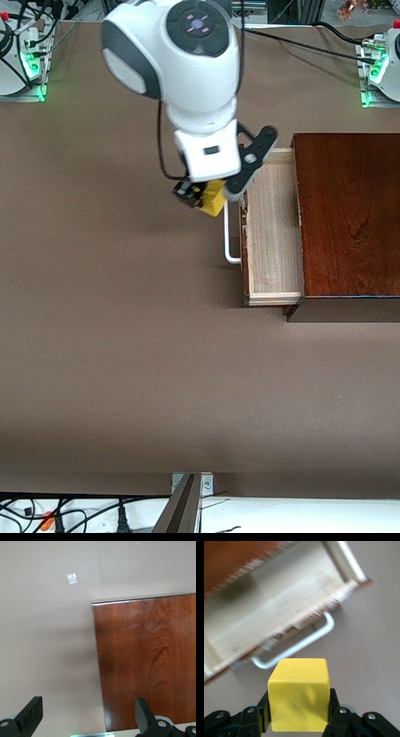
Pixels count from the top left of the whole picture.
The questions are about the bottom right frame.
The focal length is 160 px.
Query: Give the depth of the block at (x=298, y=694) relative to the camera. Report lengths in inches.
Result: 5.1 in
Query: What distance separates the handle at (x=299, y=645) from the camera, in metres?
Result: 0.300 m
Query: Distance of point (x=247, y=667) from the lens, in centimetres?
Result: 45.8 cm
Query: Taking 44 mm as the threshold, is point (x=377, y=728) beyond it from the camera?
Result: yes
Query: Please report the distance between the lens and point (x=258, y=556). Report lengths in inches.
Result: 8.8 in
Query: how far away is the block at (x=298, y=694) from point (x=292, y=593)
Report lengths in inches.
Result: 9.0 in
